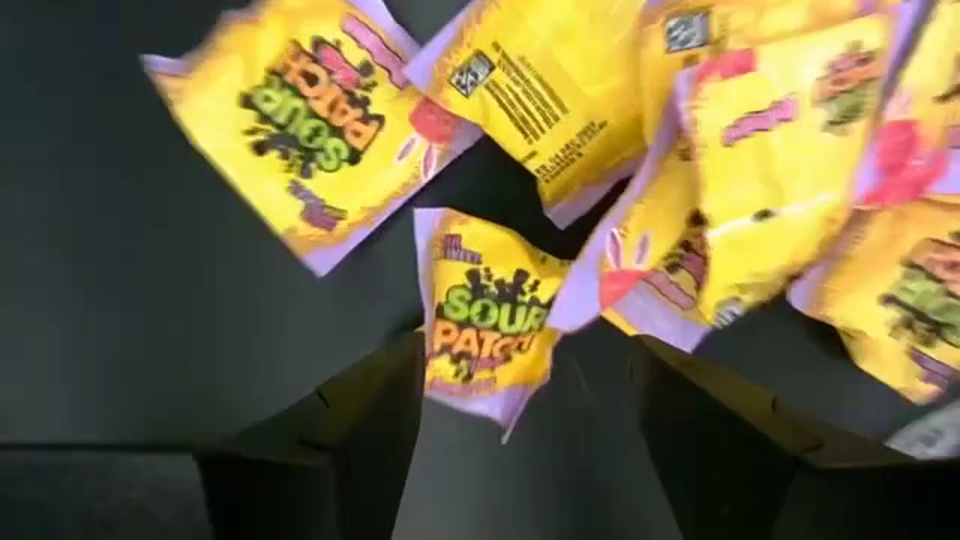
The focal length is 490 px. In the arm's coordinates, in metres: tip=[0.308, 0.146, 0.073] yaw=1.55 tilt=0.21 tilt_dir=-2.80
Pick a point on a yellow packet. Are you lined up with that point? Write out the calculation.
Yellow packet: pixel (488, 318)
Where the gripper would land: (528, 314)
Gap right in the picture ~ -0.012 m
Gap up in the picture ~ -0.001 m
Picture right, in the arm's axes = (cos(yaw), sin(yaw)) = (cos(1.55), sin(1.55)) = (0.021, 1.000)
Picture up, in the arm's axes = (-sin(yaw), cos(yaw)) = (-1.000, 0.021)
Move = gap right * picture right + gap up * picture up = -0.012 * (0.021, 1.000) + (-0.001) * (-1.000, 0.021) = (0.001, -0.012) m
Goal = tip + move = (0.308, 0.146) + (0.001, -0.012) = (0.309, 0.134) m
Length of the move = sqrt(0.001**2 + (-0.012)**2) = 0.012 m
Lined up (within 0.02 m)? 0.012 < 0.02, so yes
